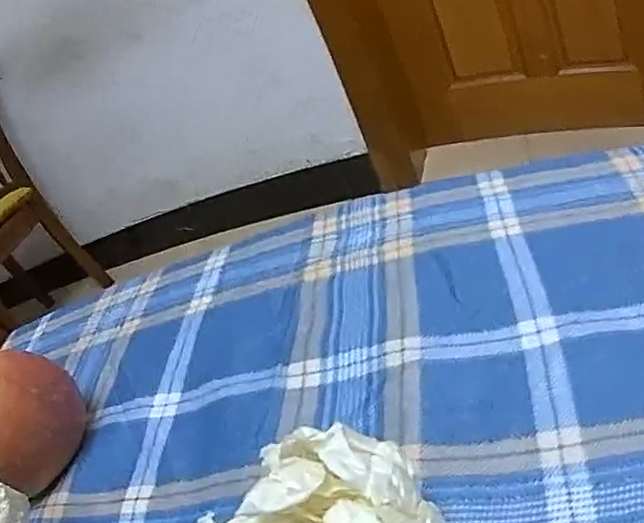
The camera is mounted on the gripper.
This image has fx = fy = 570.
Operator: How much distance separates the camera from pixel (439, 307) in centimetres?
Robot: 20.8
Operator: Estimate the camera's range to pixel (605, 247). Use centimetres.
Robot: 20.1
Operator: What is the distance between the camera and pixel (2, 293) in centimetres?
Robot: 190.7
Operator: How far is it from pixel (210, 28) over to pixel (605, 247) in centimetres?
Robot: 136.0
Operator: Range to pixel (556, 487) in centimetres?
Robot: 13.1
